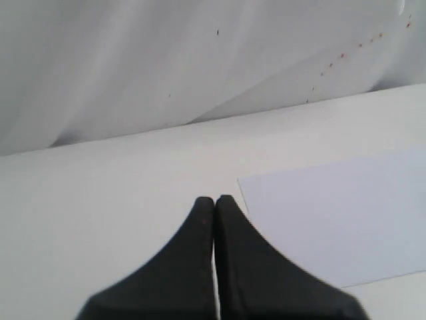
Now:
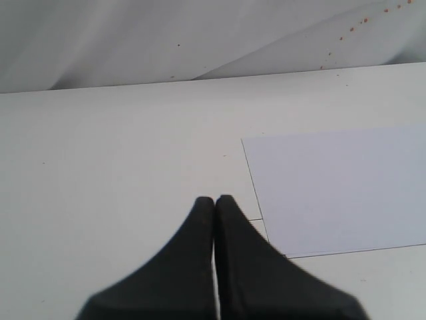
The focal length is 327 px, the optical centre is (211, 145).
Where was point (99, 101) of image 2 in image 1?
[98, 154]
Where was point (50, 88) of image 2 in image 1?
[49, 146]
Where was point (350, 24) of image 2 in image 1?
[329, 60]
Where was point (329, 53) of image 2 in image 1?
[313, 88]
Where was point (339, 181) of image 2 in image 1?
[336, 216]
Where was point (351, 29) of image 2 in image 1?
[331, 65]
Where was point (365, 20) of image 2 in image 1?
[342, 55]
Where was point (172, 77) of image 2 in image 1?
[167, 123]
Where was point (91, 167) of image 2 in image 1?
[95, 223]
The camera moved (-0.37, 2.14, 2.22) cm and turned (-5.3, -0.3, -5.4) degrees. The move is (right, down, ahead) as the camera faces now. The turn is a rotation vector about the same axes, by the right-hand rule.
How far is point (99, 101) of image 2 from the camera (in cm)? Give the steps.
In image 1: (98, 154)
Lens distortion: small
With the camera's turn undone = (98, 154) rotated by (5.3, 0.3, 5.4) degrees = (101, 113)
Disparity in y = 113 − 101 = 12 px
Pixels from centre = 113 − 145 = -32 px
Depth = (focal length × move down − pixels from centre × move ahead) ÷ disparity = (327 × 2.14 − (-32) × 2.22) ÷ 12 = (699.78 − (-71.04)) ÷ 12 = 770.82 ÷ 12 = 64.2 cm
